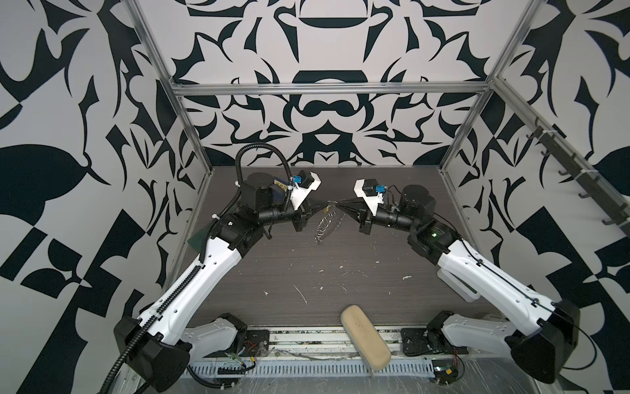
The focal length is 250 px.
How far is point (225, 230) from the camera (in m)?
0.50
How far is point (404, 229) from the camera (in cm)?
58.5
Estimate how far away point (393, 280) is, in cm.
88.0
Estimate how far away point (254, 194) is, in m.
0.49
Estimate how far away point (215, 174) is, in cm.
120.4
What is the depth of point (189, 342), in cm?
47.8
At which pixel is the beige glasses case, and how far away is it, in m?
(376, 353), 0.702 m
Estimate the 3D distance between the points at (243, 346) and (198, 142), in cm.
85.0
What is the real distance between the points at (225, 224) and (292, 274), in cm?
46.7
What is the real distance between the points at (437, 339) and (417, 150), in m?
0.82
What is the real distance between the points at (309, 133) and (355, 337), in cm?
81.3
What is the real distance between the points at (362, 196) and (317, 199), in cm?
12.3
